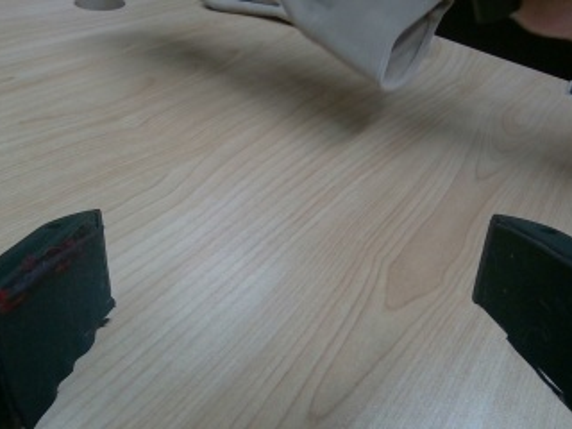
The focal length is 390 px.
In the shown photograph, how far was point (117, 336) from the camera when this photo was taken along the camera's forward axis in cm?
13.8

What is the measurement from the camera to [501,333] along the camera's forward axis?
0.17 meters

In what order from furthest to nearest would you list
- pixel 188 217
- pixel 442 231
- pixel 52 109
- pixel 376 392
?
pixel 52 109, pixel 442 231, pixel 188 217, pixel 376 392

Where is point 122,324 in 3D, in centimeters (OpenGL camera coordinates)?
(-6.2, -4.2, -14.2)

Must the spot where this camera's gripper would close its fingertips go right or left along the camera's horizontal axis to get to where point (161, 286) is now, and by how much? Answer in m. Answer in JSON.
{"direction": "left", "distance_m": 0.052}

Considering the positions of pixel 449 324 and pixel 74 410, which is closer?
pixel 74 410

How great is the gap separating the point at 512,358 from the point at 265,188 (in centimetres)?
13.5

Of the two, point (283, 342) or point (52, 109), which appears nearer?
point (283, 342)

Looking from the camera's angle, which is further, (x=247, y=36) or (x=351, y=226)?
(x=247, y=36)

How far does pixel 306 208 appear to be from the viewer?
0.676 ft

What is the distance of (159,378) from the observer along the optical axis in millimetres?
131

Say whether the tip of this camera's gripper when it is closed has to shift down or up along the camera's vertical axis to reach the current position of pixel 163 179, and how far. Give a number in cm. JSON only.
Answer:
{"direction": "up", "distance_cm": 2.6}

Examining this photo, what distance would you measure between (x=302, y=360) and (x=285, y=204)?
0.279 feet

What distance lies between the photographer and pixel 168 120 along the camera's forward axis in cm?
24.6

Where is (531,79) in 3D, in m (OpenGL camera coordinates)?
(0.236, 0.131, -0.392)

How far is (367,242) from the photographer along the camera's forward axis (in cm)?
19.5

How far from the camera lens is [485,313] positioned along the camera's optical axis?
0.17 meters

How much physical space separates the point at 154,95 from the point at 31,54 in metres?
0.11

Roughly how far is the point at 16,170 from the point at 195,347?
0.452ft

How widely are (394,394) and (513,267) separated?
0.263ft

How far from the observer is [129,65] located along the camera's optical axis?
0.29 m

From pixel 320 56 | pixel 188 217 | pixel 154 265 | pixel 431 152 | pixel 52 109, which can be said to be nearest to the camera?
pixel 154 265

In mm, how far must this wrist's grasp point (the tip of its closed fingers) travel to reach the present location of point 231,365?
57

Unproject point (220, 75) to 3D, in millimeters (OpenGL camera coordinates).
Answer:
(-52, 109, -302)

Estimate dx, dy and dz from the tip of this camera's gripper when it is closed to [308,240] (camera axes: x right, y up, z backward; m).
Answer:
(0.010, -0.005, -0.076)

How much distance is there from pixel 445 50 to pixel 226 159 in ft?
1.02

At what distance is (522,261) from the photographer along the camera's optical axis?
0.08m
